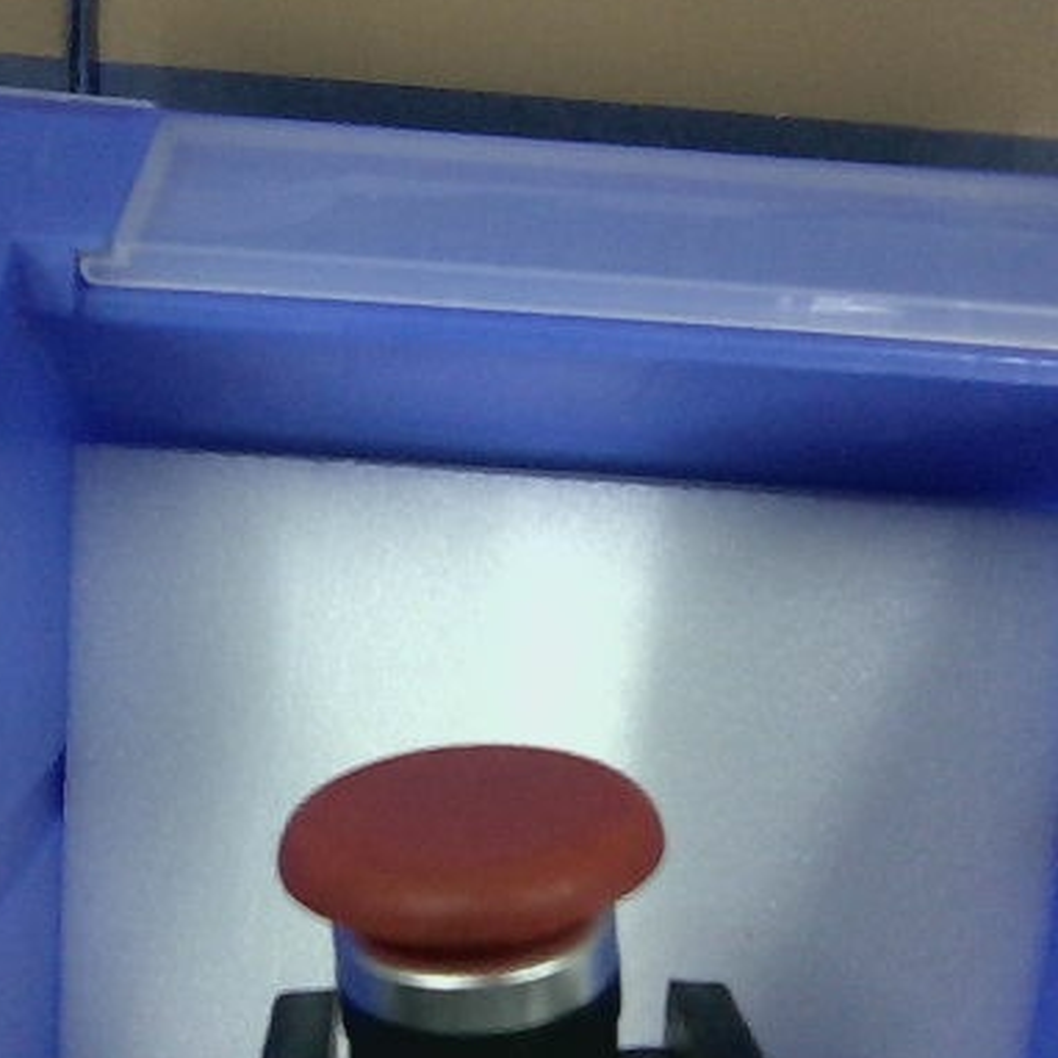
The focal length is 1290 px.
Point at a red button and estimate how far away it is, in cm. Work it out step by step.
Position in the image: (469, 851)
Edges: (280, 869), (664, 834)
Size in the image = √((664 - 280)² + (869 - 834)²) = 386 px
Physical size ≈ 4.0 cm
Distance = focal length × physical size / size in the image = 1290 × 4.0 / 386 = 13.4 cm
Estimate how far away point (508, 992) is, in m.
0.123
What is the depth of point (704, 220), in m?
0.184
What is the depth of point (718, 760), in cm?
22.3
